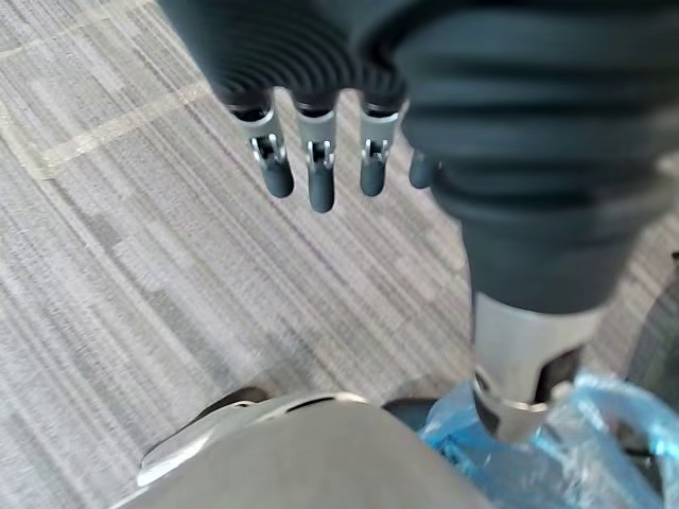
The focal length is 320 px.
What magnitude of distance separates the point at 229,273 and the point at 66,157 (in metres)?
0.356

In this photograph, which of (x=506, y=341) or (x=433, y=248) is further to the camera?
(x=433, y=248)

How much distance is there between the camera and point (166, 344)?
51.7 centimetres

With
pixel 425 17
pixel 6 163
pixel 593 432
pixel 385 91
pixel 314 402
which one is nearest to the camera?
pixel 425 17

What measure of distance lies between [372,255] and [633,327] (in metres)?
0.657

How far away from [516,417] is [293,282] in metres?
0.545

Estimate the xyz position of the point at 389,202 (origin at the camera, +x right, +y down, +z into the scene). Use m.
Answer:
(0.086, -0.135, 0.710)

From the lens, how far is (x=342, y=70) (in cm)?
6.3

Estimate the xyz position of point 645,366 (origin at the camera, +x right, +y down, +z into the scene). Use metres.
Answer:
(0.676, 0.238, 0.740)

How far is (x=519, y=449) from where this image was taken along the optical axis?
42.8 cm

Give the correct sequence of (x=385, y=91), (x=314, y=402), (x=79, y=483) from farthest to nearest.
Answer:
(x=79, y=483) > (x=314, y=402) > (x=385, y=91)

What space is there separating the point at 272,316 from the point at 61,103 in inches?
22.33

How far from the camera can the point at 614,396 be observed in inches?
11.68

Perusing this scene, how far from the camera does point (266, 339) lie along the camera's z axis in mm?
556

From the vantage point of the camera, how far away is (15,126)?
1.850ft

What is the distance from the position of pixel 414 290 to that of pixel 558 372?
60.1cm

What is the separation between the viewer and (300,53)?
61mm

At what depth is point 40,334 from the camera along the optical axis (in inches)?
18.91

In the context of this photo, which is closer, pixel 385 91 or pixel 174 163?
pixel 385 91

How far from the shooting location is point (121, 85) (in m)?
0.640

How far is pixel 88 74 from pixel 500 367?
880 mm

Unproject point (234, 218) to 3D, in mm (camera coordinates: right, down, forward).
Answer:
(-221, -84, 610)

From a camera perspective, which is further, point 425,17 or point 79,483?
point 79,483
